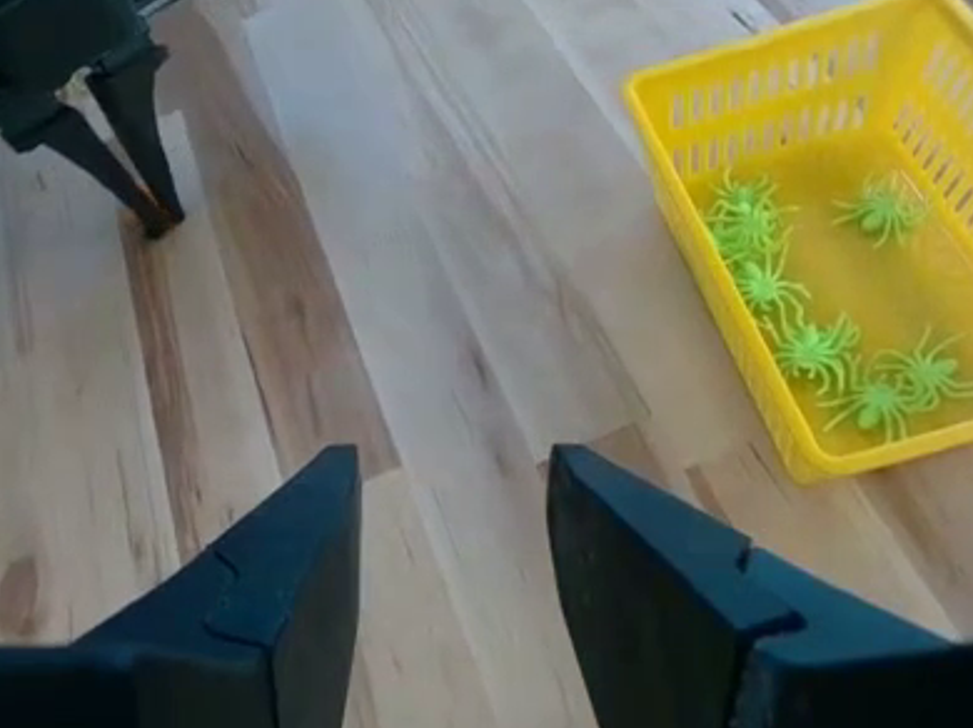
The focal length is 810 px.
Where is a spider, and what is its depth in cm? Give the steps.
Position in the image: (886, 213)
Edge pixels: (863, 190), (900, 240)
Span in pixels = √((900 - 863)² + (240 - 190)²) = 62 px
True span ≈ 2.3 cm
Depth = focal length × true span / span in pixels = 810 × 2.3 / 62 = 30.0 cm
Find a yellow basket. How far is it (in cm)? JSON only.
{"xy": [881, 88], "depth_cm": 29.6}
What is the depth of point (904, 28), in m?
0.278
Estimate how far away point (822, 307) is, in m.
0.280
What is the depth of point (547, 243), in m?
0.326
